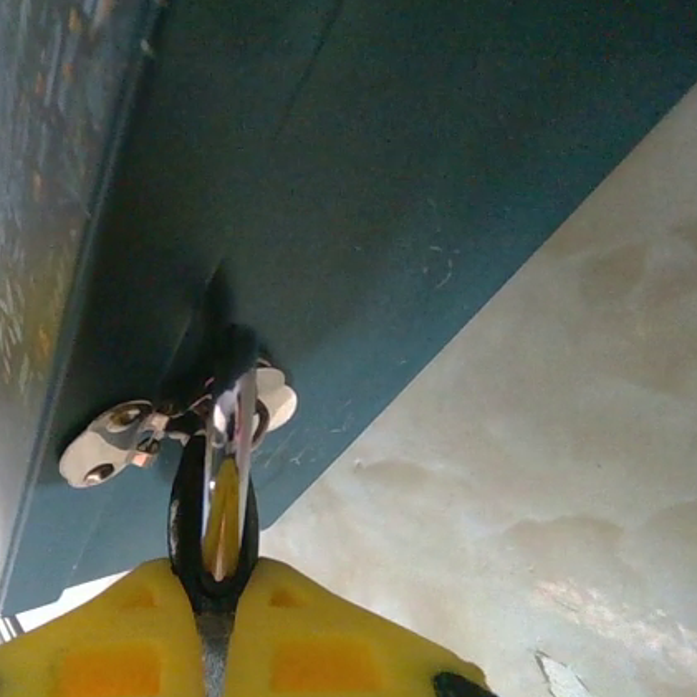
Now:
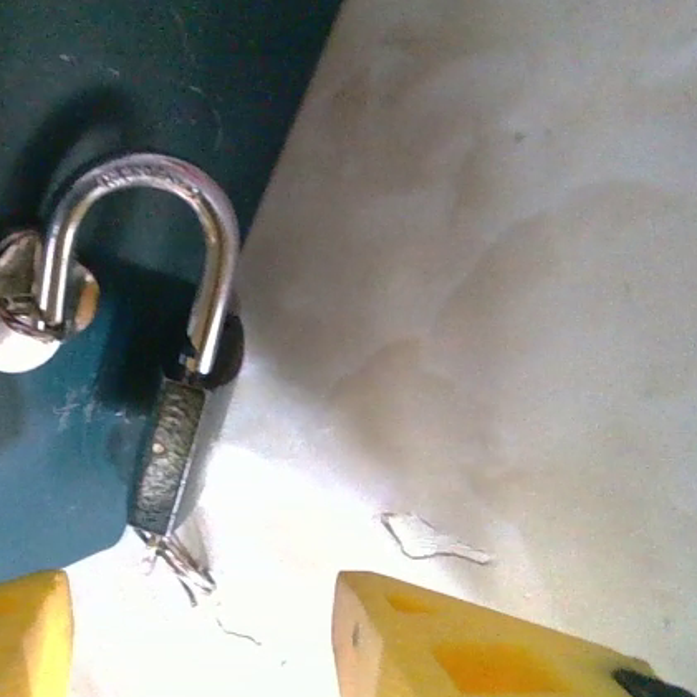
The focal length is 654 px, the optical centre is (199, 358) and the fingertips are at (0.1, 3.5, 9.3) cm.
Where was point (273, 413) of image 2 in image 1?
[450, 514]
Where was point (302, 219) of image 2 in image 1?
[529, 363]
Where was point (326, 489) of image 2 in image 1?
[487, 601]
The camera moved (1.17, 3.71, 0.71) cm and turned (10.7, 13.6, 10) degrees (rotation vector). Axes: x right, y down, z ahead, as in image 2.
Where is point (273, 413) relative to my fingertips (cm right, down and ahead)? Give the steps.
Same point in image 1: (450, 514)
Lens distortion: small
Corrected for the turn = (450, 514) rotated by (-10.7, -13.6, -10) degrees = (326, 602)
Shift in y = 602 - 413 = 189 px
Pixels from centre = 602 - 358 = 244 px
Depth = (focal length × move down - pixels from centre × move ahead) / shift = (654 × 3.71 - 244 × 0.71) / 189 = (2426.34 - 173.24) / 189 = 2253.1 / 189 = 11.9 cm
Right of the camera = (x - centre x) × depth / focal length = (273 - 199) × 11.9 / 654 = 1.3 cm
Down from the camera = (y - centre y) × depth / focal length = (413 - 358) × 11.9 / 654 = 1.0 cm
From the fingertips = (right, down, depth) - fingertips = (1.3, 1.0, 11.9) - (0.1, 3.5, 9.3) = (1.2, -2.5, 2.6) cm
Would closing now pinch that exact spot? no
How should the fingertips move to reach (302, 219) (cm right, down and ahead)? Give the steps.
Same point in image 1: (529, 363)
Lens distortion: small
Corrected for the turn = (529, 363) rotated by (-10.7, -13.6, -10) degrees = (361, 440)
Shift in y = 440 - 219 = 221 px
Pixels from centre = 440 - 358 = 82 px
Depth = (focal length × move down - pixels from centre × move ahead) / shift = (654 × 3.71 - 82 × 0.71) / 221 = (2426.34 - 58.22) / 221 = 2368.12 / 221 = 10.7 cm
Right of the camera = (x - centre x) × depth / focal length = (302 - 199) × 10.7 / 654 = 1.7 cm
Down from the camera = (y - centre y) × depth / focal length = (219 - 358) × 10.7 / 654 = -2.3 cm
From the fingertips = (right, down, depth) - fingertips = (1.7, -2.3, 10.7) - (0.1, 3.5, 9.3) = (1.6, -5.8, 1.4) cm
Would closing now pinch that exact spot? no
